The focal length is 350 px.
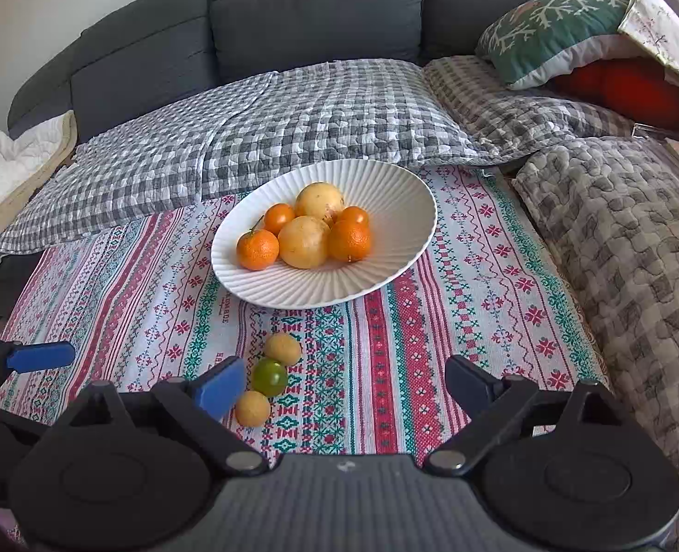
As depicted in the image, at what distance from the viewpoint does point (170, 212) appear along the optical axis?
1.480 feet

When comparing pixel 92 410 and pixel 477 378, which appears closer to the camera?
pixel 92 410

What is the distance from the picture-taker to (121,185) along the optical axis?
18.12 inches

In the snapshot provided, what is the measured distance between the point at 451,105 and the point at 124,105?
93.8cm

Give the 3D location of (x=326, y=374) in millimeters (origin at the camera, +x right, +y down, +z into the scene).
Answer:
(-10, 72, 248)

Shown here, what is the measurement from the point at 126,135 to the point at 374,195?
29.85 inches

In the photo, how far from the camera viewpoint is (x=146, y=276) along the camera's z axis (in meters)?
0.369

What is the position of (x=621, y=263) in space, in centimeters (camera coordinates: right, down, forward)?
(22.6, -1.1, 20.8)

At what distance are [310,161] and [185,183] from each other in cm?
18.1

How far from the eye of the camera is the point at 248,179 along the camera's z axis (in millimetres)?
432

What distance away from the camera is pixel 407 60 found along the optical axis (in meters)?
0.721

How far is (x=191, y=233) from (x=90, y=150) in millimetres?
722

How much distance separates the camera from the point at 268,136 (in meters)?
0.439

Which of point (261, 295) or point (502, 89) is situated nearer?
point (261, 295)

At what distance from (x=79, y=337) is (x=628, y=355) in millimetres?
542

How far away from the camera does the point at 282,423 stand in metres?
0.226

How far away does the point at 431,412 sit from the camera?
0.681 feet

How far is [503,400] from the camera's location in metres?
0.076

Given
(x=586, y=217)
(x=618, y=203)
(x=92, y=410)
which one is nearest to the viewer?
(x=92, y=410)

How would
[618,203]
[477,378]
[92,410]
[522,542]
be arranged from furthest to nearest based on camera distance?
[618,203], [477,378], [92,410], [522,542]

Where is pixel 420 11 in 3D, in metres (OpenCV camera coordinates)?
(0.196, -0.651, 0.648)

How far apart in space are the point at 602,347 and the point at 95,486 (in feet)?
1.012

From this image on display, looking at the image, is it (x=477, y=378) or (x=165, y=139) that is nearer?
(x=477, y=378)
